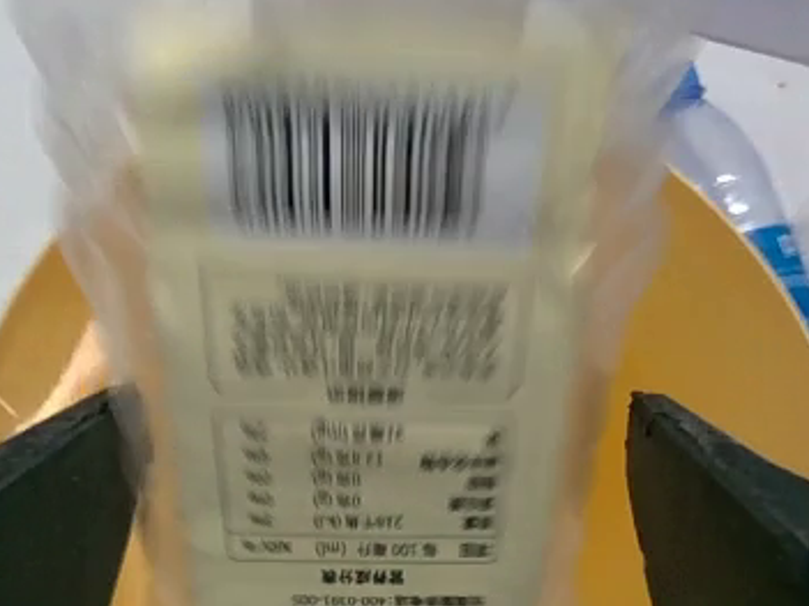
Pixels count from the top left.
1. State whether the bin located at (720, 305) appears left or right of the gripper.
right
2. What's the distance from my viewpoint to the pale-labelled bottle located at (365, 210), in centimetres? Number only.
10.8
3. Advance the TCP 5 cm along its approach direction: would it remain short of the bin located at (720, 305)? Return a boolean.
True
